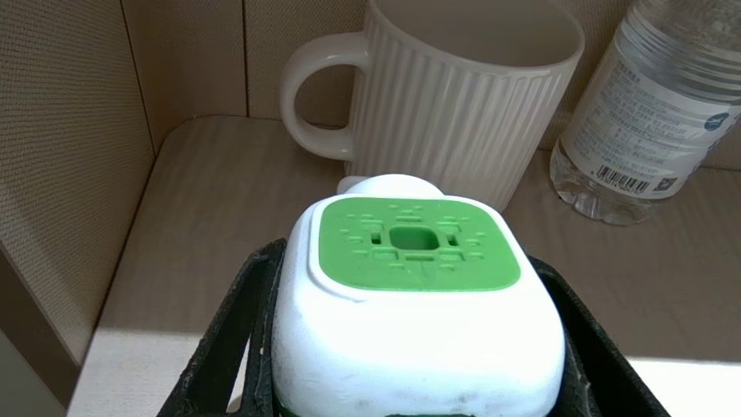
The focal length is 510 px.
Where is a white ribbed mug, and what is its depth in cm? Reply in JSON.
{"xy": [452, 100], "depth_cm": 20.5}
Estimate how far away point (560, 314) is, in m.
0.10
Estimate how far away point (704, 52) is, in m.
0.22
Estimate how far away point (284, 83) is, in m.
0.23
